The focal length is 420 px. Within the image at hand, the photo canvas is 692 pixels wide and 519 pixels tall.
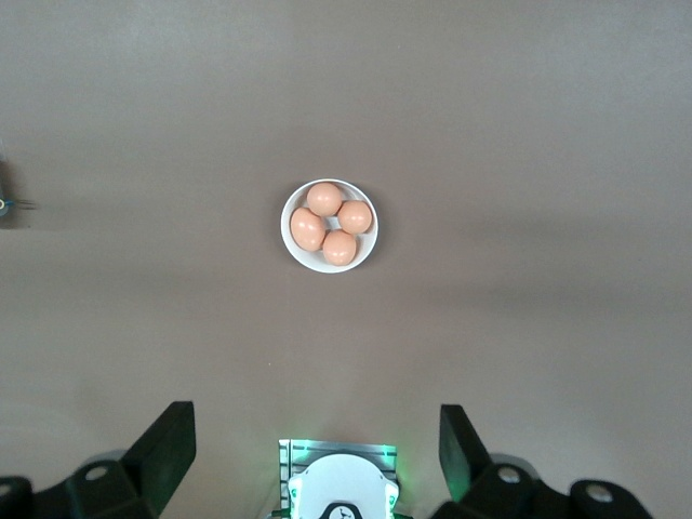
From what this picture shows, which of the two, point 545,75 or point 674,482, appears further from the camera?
point 674,482

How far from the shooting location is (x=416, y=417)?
667 mm

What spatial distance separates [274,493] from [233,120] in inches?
24.70

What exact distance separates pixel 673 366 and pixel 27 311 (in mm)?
970

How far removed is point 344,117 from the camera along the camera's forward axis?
513 mm

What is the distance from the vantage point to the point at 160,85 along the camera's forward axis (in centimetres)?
50.9

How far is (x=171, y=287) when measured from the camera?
1.980ft

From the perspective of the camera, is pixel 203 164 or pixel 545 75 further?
pixel 203 164

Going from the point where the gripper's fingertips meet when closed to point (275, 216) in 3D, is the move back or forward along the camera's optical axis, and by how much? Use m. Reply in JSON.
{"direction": "forward", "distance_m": 0.396}

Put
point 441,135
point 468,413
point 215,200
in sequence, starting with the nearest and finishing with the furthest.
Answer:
point 441,135 < point 215,200 < point 468,413

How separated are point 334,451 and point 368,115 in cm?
53.8

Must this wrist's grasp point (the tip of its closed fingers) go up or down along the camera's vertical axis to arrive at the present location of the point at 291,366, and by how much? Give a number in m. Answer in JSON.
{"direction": "down", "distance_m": 0.101}

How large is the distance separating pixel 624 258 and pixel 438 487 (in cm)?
47.6

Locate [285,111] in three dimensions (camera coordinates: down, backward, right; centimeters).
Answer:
(-18.4, -51.3, -7.7)

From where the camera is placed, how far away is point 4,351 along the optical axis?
0.653m

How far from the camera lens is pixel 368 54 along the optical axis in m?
0.487

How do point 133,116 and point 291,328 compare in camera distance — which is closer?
point 133,116

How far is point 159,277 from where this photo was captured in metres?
0.599

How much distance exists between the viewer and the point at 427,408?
659 mm

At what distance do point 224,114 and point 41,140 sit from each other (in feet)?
0.809

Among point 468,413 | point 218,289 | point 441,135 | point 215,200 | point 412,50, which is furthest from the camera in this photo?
point 468,413

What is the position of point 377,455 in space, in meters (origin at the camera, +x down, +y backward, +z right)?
(0.326, -0.698, 0.049)

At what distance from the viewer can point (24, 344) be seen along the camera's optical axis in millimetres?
647

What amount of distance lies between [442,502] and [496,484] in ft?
2.426

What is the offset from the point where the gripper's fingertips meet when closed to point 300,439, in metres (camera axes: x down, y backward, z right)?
(0.236, -0.528, -0.070)

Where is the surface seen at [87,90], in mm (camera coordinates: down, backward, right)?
(-212, -514, -325)

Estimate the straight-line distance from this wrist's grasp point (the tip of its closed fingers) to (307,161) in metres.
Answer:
0.416
